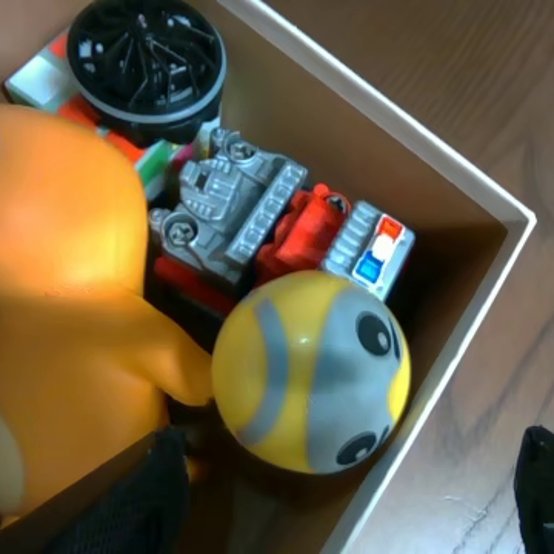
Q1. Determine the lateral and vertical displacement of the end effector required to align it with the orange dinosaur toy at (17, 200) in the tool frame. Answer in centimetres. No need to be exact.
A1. The gripper should go 9 cm to the left and 3 cm up.

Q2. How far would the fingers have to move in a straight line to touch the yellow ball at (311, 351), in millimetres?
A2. I estimate 38 mm.

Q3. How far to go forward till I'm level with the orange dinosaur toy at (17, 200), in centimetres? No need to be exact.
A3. 7 cm from the fingertips.

